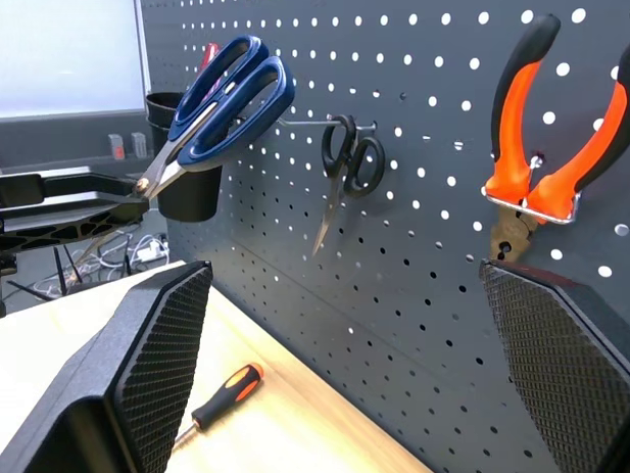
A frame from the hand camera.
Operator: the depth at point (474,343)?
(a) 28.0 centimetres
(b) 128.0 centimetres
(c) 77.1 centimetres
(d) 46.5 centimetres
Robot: a
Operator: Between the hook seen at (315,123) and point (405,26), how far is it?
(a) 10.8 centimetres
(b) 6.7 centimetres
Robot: a
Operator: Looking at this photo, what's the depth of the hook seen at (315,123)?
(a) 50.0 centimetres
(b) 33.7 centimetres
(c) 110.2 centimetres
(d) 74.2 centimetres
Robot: b
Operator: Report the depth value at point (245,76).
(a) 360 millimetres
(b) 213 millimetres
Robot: b
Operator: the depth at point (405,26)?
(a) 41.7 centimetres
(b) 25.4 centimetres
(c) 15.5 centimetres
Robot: b
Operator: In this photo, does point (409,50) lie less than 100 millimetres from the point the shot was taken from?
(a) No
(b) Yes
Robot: a
